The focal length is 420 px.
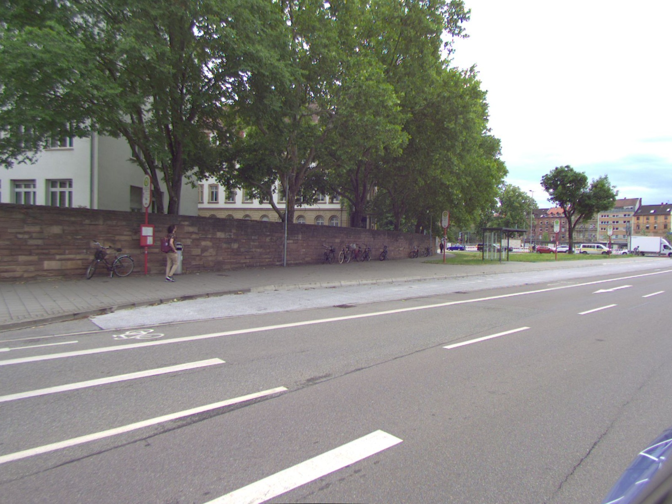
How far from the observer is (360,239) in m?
28.5

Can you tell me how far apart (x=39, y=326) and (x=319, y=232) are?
1733cm

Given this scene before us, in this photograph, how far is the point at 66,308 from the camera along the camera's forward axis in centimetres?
868

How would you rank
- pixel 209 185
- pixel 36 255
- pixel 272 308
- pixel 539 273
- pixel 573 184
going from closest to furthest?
pixel 272 308 → pixel 36 255 → pixel 539 273 → pixel 573 184 → pixel 209 185

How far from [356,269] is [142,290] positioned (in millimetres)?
11338

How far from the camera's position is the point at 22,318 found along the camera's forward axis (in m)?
7.59

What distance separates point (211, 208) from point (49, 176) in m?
43.8

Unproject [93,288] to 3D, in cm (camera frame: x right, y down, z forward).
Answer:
(-682, 98, 1146)

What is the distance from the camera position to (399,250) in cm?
3543

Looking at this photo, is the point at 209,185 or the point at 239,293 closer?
the point at 239,293

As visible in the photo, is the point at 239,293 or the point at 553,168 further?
the point at 553,168

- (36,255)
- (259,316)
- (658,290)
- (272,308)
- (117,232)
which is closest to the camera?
(259,316)

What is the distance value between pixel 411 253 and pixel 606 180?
2970 cm

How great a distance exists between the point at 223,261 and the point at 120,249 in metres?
4.61

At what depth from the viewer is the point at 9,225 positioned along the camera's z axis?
1185cm

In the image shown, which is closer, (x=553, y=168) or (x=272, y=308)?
(x=272, y=308)

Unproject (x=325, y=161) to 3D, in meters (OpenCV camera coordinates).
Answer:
(-0.53, -4.18, 19.88)

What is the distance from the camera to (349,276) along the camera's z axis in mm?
17105

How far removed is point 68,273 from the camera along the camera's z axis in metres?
13.2

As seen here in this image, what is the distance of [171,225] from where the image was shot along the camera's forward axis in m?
13.5

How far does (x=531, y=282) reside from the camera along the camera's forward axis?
19.6 m

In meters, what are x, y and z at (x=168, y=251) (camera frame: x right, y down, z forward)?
(-5.53, -0.01, 13.49)

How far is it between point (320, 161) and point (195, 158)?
588 centimetres
